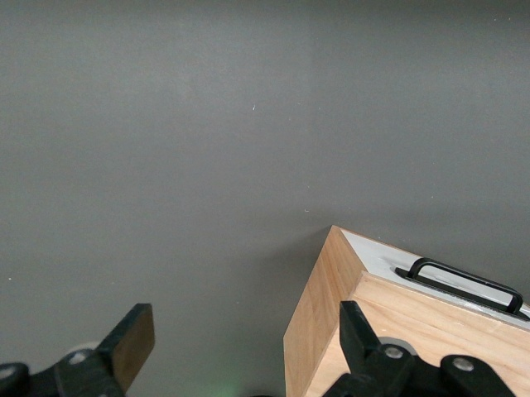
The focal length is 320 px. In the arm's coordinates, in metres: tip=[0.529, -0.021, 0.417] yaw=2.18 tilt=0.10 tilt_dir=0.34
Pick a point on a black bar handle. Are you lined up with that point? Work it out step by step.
Black bar handle: pixel (422, 262)
Spot straight below the gripper: (268, 191)
Offset right in the image ~ 0.214 m
Offset up in the image ~ -0.076 m
Image right, in the arm's axes = (cos(yaw), sin(yaw)) = (cos(2.18), sin(2.18)) = (-0.572, 0.820)
Image up, in the arm's axes = (-sin(yaw), cos(yaw)) = (-0.820, -0.572)
Move = offset right * image right + offset up * image up = 0.214 * (-0.572, 0.820) + (-0.076) * (-0.820, -0.572) = (-0.060, 0.219) m
Target = tip + move = (0.529, -0.021) + (-0.060, 0.219) = (0.469, 0.198) m
Distance to move = sqrt((-0.060)**2 + 0.219**2) = 0.227 m
Lined up (within 0.02 m)? 0.227 >= 0.02, so no
